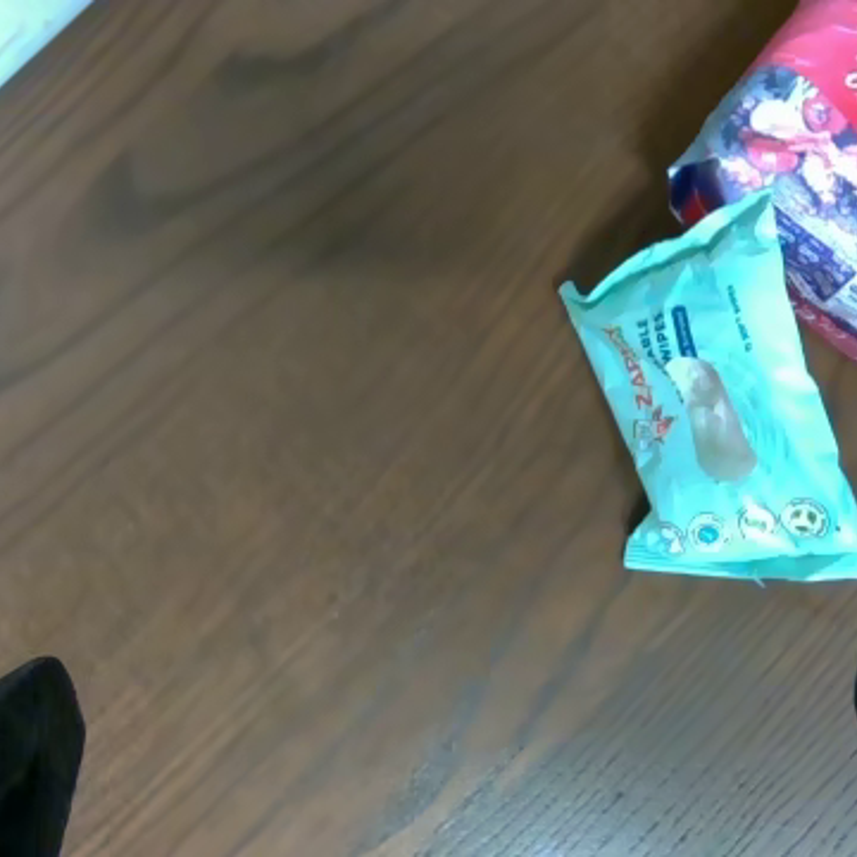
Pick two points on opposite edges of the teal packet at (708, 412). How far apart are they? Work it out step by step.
Real span ≈ 11.7 cm
Endpoints: (648, 248), (769, 577)
Span in pixels = √((769 − 648)² + (577 − 248)²) = 351 px
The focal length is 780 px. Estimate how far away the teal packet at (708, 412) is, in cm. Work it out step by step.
Distance = focal length × real span ÷ span in pixels = 780 × 11.7 ÷ 351 = 26.0 cm
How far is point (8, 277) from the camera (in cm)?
32.5
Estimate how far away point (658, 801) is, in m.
0.27
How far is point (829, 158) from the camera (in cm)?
23.3
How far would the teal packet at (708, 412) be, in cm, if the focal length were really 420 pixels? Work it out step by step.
Distance = focal length × real span ÷ span in pixels = 420 × 11.7 ÷ 351 = 14.0 cm
